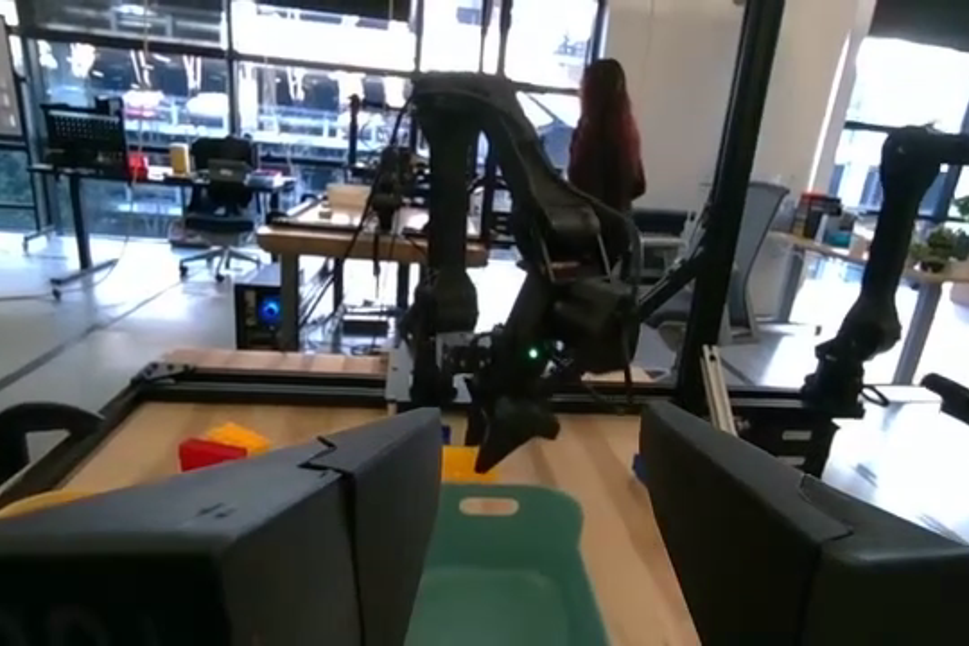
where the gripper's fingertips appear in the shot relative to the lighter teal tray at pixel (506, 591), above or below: Above.
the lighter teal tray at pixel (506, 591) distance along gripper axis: 263mm.
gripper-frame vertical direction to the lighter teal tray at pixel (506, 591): Down.
